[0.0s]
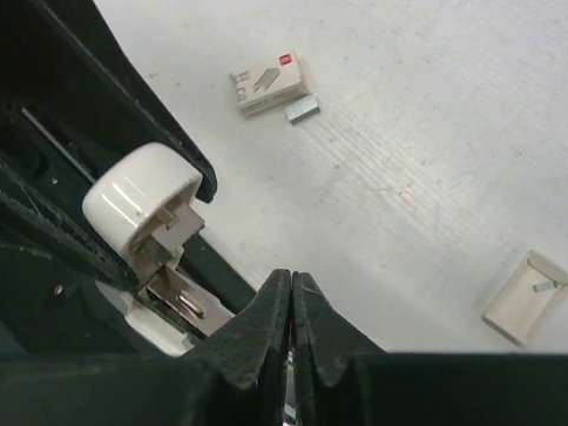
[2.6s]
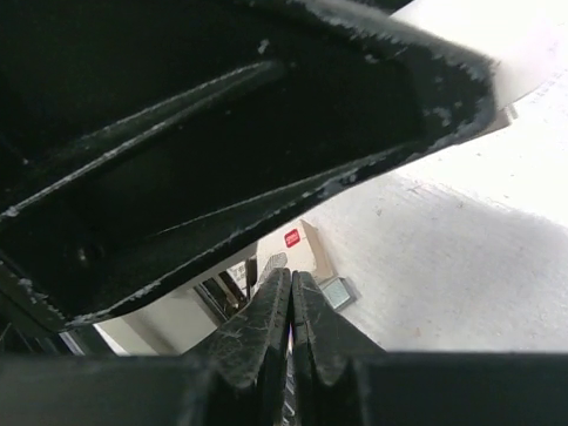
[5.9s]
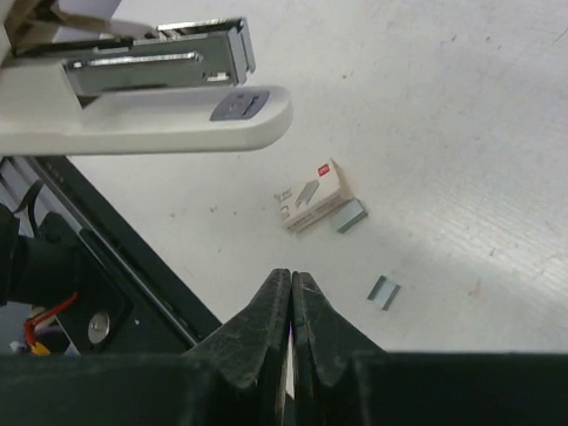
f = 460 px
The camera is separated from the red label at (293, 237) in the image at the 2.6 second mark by 23.7 centimeters.
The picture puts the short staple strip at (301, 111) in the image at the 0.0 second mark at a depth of 34.1 centimeters.
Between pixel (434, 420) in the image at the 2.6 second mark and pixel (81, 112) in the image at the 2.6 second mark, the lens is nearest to pixel (434, 420) in the image at the 2.6 second mark.
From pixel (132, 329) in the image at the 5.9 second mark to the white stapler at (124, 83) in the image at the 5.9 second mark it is 32.8 centimeters.
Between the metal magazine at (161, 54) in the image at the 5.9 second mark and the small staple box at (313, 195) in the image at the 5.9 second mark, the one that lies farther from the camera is the small staple box.
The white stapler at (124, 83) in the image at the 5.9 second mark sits 13.2 centimeters from the camera.
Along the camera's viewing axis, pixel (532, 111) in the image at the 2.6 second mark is 20.1 centimeters out.
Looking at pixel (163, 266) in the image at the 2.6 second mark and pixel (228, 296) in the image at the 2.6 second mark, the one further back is pixel (228, 296) in the image at the 2.6 second mark.
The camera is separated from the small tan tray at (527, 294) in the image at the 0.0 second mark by 28.7 centimeters.
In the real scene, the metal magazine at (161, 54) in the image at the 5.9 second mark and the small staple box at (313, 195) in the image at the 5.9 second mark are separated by 20.8 centimeters, point to point.
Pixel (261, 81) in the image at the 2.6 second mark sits 6.8 centimeters from the camera.
